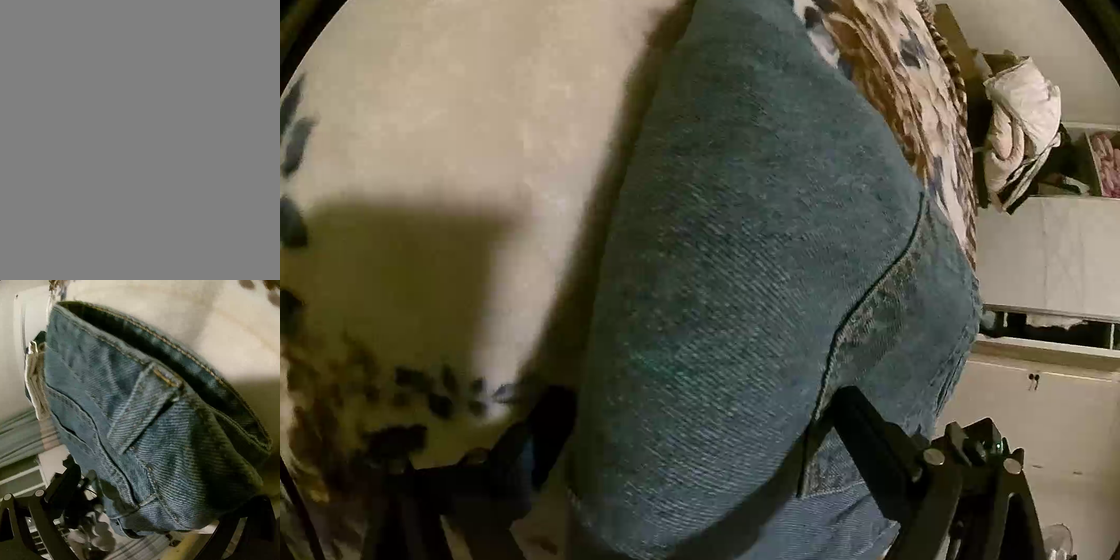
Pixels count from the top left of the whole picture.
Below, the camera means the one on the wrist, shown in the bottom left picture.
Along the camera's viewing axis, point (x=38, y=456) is 161 cm out.
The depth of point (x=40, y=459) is 158 cm.
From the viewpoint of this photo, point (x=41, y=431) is 157 cm away.
